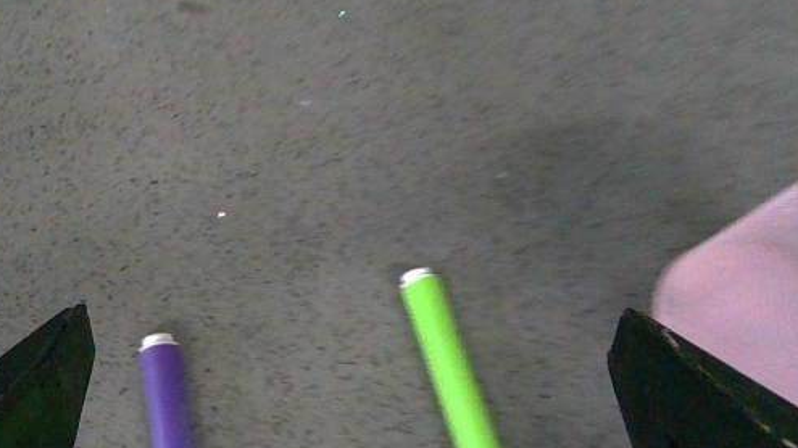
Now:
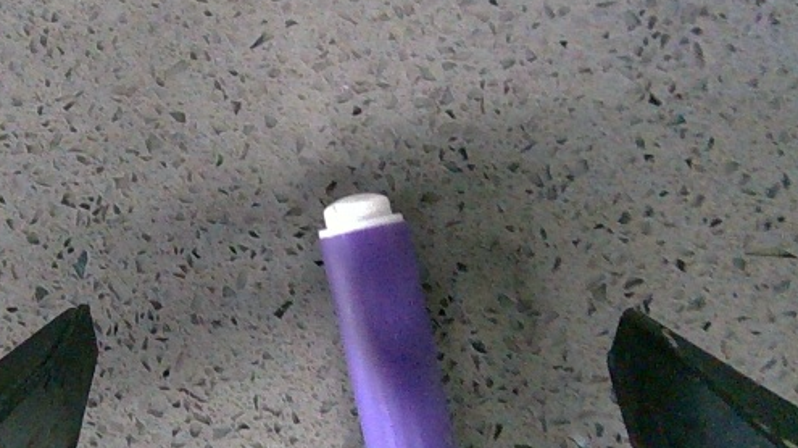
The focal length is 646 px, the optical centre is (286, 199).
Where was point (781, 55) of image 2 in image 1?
[351, 278]
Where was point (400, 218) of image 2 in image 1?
[176, 345]
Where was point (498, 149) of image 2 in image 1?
[228, 318]
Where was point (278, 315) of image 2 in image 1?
[119, 395]
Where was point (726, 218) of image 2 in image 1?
[327, 348]
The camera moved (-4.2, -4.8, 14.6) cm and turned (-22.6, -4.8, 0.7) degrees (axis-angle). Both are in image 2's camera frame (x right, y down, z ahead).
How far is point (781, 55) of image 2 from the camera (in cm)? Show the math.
Match in image 1: (351, 278)
Lens distortion: small
Without the rotation = (351, 278) rotated by (22.6, 4.8, -0.7) degrees = (409, 16)
Parallax in x = 409 - 781 = -372 px
Pixels from centre = 409 - 286 = 123 px
Depth = (focal length · move right - pixels from centre · move ahead) / parallax = (646 · (-4.2) - 123 · 14.6) / (-372) = (-2713.2 - 1795.8) / (-372) = -4509 / (-372) = 12.1 cm
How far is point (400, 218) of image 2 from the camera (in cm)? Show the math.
Match in image 1: (176, 345)
Lens distortion: small
Without the rotation = (176, 345) rotated by (22.6, 4.8, -0.7) degrees = (233, 87)
Parallax in x = 233 - 400 = -167 px
Pixels from centre = 233 - 286 = -53 px
Depth = (focal length · move right - pixels from centre · move ahead) / parallax = (646 · (-4.2) - (-53) · 14.6) / (-167) = (-2713.2 - (-773.8)) / (-167) = -1939.4 / (-167) = 11.6 cm
